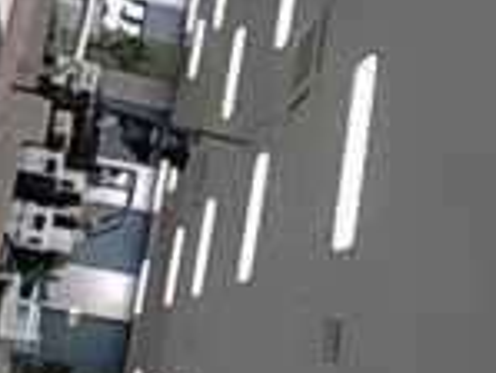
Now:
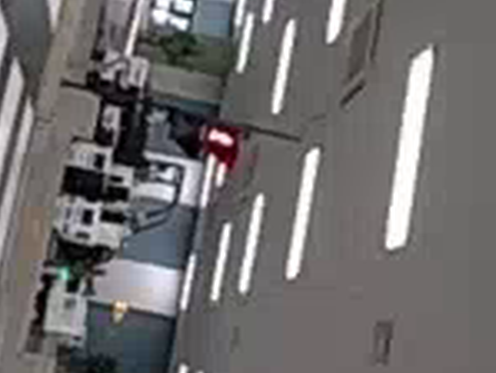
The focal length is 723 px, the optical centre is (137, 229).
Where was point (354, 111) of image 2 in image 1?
[301, 116]
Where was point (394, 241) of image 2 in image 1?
[342, 241]
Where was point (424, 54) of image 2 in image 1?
[367, 61]
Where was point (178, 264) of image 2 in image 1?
[132, 269]
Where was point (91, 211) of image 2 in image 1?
[43, 216]
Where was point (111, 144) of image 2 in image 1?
[63, 149]
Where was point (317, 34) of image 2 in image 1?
[266, 41]
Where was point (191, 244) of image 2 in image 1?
[144, 249]
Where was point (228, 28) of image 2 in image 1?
[179, 34]
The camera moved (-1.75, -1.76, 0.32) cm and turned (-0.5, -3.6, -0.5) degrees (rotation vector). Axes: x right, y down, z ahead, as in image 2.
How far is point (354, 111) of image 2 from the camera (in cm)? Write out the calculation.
Match in image 1: (301, 116)
Lens distortion: small
With the camera's turn undone = (301, 116) rotated by (0.5, 3.6, 0.5) degrees = (351, 109)
Parallax in x = 351 - 354 = -3 px, too small to triangulate
Depth ≈ 574.0 cm
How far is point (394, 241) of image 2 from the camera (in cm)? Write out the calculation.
Match in image 1: (342, 241)
Lens distortion: small
With the camera's turn undone = (342, 241) rotated by (0.5, 3.6, 0.5) degrees = (392, 237)
Parallax in y = 237 - 241 = -4 px, too small to triangulate
Depth ≈ 437.4 cm
